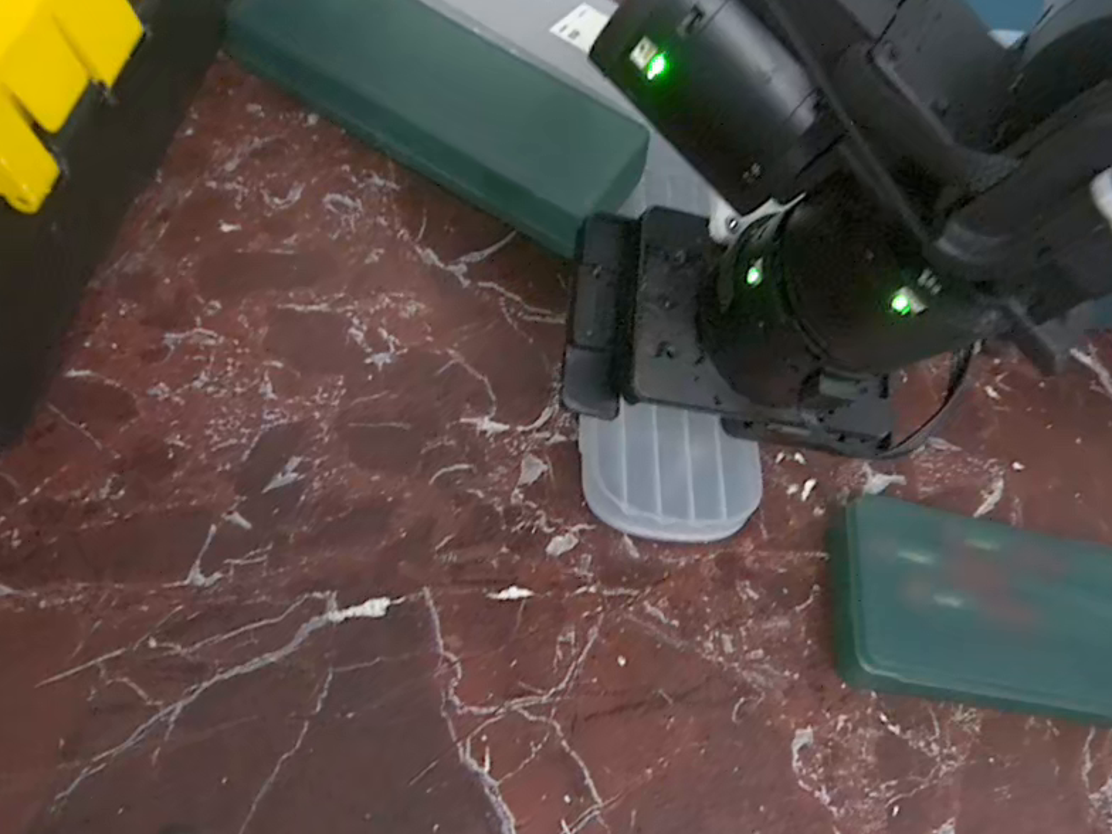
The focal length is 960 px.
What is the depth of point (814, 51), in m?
0.228
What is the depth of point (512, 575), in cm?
36.2
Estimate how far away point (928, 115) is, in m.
0.220
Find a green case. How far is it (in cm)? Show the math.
Position in the image: (986, 616)
Edge pixels: (1035, 712), (1063, 539)
Size in pixels = √((1063 - 1035)² + (712 - 539)²) = 175 px
Real size ≈ 7.3 cm
Depth = focal length · real size / size in pixels = 960 · 7.3 / 175 = 40.0 cm
